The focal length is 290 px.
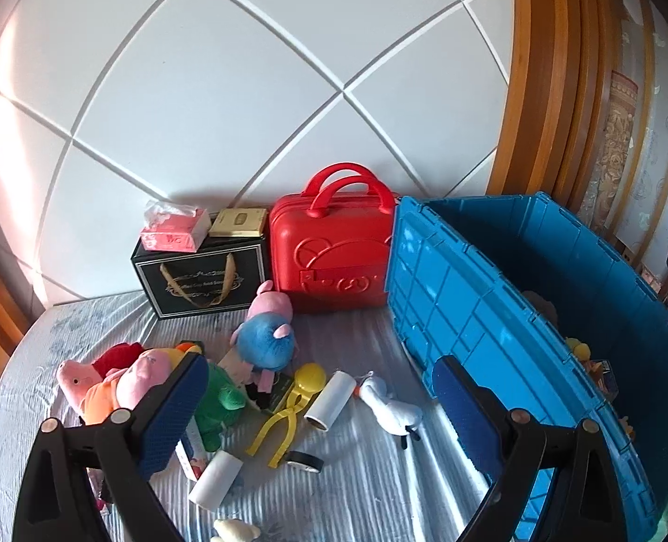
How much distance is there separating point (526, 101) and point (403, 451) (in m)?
0.812

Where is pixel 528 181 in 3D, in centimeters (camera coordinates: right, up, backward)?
(57.2, 26.1, -67.0)

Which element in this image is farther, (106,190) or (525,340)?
(106,190)

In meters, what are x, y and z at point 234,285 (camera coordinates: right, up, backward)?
(-0.205, -0.030, -0.571)

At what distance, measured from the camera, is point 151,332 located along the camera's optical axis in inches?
21.44

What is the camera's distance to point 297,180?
619 millimetres

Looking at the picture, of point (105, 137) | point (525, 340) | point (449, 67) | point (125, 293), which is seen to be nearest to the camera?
point (525, 340)

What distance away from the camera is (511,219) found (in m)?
0.529

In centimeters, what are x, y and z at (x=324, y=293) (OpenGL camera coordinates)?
(-1.8, -4.5, -57.0)

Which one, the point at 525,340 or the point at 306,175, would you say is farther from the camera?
the point at 306,175

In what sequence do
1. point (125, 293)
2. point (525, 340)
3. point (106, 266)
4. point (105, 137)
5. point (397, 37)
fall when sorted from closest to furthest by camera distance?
point (525, 340) < point (105, 137) < point (397, 37) < point (106, 266) < point (125, 293)

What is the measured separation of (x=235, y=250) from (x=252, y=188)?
0.543 ft

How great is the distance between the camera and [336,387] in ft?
1.472

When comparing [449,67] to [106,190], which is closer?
[106,190]

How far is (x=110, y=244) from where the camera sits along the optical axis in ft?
1.799

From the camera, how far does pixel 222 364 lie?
0.469 meters

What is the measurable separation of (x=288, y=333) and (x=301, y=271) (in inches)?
5.46

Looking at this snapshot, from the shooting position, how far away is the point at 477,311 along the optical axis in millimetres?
288

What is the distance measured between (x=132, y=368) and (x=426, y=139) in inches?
29.99

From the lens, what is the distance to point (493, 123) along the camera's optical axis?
0.650m

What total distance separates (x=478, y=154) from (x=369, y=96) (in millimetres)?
376

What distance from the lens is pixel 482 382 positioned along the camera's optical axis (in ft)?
0.946

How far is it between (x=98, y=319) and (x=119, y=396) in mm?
408
